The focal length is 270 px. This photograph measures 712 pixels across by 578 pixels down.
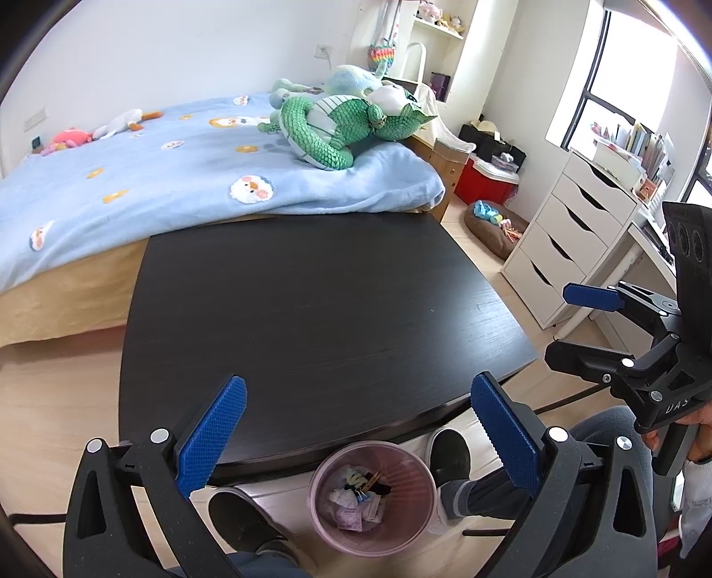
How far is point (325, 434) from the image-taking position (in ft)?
0.827

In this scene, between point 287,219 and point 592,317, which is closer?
point 287,219

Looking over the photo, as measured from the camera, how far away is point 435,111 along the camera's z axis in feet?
4.010

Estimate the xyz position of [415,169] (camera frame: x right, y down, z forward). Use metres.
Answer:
(0.124, -0.295, 0.551)

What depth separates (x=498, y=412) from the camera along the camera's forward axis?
8.3 cm

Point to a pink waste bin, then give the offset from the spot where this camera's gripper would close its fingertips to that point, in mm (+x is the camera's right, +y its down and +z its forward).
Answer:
[372, 529], offset (28, 452, 305)

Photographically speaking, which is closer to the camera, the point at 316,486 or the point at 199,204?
the point at 316,486

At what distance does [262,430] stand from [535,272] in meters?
1.160

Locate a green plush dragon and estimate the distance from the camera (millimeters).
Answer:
(337, 129), 516 millimeters

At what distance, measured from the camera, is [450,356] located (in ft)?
1.129

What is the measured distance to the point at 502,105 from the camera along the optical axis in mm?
1325

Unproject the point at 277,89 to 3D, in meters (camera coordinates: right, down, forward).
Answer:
(-0.242, -0.625, 0.600)

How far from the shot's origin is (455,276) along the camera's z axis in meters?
0.457

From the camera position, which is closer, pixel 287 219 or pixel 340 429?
pixel 340 429

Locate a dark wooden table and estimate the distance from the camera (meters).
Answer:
(311, 311), 0.351 meters

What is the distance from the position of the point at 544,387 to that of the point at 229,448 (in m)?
1.006

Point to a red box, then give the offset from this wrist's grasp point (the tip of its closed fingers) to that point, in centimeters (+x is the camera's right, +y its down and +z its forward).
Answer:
[484, 179], offset (75.4, -76.7, 128.0)

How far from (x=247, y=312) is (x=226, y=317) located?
0.028 metres

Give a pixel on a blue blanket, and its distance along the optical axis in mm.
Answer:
(155, 177), 455 mm

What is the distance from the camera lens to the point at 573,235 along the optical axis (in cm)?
78.2

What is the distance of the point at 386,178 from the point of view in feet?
1.833

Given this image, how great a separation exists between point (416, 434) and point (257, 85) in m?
1.672
